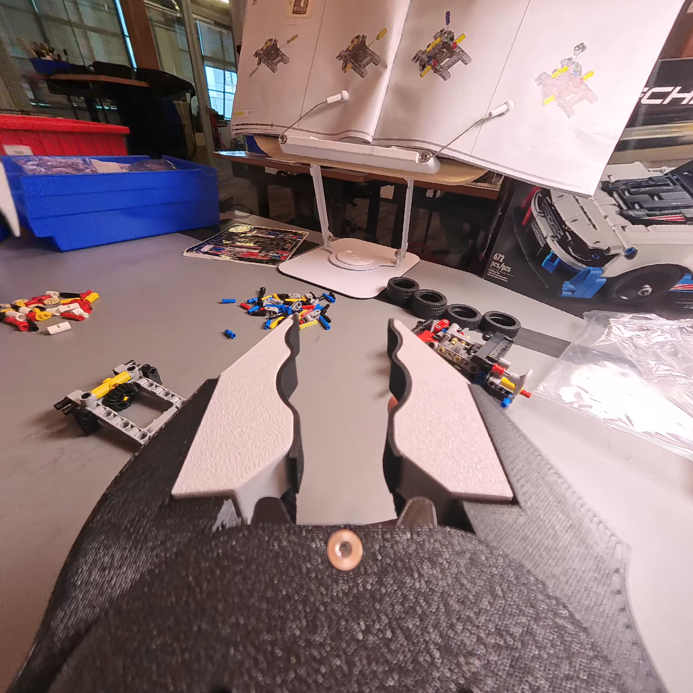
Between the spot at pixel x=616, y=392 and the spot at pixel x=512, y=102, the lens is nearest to the spot at pixel x=616, y=392.
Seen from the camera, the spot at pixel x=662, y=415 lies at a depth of 22.9 centimetres.
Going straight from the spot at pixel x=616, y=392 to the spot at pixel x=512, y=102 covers 29.6 centimetres.
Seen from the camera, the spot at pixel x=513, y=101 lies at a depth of 29.5 centimetres.
